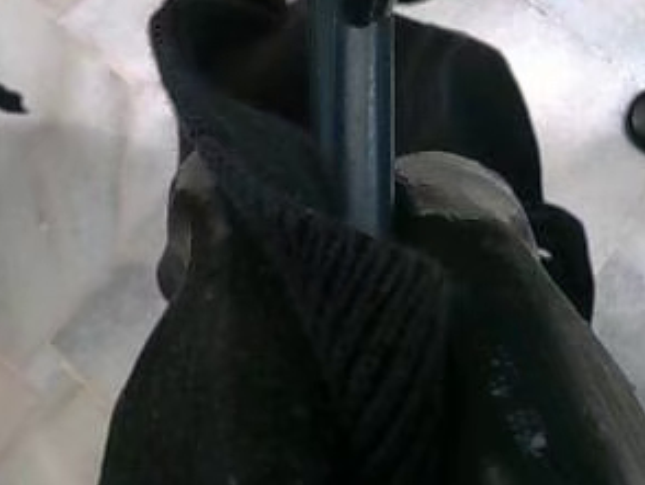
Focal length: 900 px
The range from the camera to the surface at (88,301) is 873 millimetres.
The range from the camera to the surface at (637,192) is 762 millimetres.
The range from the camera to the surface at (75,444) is 868 millimetres.
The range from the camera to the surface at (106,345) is 868 millimetres.
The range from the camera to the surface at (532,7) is 790 millimetres.
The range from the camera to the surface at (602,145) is 770 millimetres.
